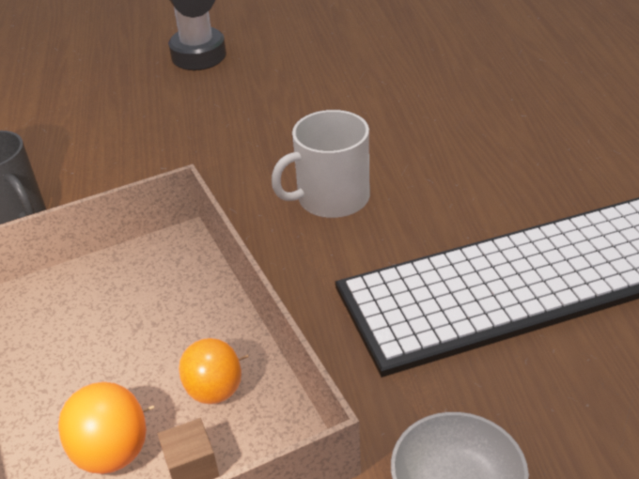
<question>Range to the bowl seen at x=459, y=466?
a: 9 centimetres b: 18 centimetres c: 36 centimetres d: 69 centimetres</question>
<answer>d</answer>
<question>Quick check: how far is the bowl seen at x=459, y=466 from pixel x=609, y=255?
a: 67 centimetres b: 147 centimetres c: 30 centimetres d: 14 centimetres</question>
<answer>c</answer>
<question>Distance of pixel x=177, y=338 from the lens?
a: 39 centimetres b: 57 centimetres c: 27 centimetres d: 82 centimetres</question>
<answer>d</answer>
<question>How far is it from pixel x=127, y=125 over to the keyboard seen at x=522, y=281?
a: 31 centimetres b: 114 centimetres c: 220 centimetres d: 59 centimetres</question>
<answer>d</answer>
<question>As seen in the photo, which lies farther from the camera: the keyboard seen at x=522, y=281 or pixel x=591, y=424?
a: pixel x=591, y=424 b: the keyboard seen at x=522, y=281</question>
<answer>b</answer>
